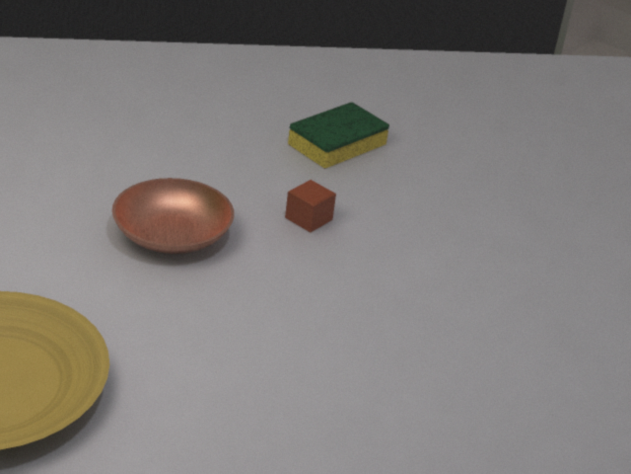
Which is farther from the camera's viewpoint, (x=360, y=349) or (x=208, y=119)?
(x=208, y=119)

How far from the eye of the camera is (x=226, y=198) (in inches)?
43.25

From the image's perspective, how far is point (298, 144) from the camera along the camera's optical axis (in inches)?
48.37

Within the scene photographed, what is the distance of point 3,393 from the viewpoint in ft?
2.919

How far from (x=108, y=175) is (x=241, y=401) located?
342 millimetres

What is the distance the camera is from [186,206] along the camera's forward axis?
111.5 cm

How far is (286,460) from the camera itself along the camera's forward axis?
2.851ft

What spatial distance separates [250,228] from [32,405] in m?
0.305

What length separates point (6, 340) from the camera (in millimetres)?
939

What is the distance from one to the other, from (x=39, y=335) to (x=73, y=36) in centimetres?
229.0

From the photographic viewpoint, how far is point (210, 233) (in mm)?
1086

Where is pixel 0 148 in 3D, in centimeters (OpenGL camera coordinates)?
(-31.8, 8.9, -117.9)

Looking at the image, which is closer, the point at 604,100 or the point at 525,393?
the point at 525,393

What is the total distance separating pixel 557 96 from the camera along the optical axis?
140.3 cm

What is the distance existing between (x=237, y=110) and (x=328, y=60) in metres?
0.176

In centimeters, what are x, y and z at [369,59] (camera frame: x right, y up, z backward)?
(6.6, 21.7, -143.1)

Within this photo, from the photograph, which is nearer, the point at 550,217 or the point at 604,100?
the point at 550,217
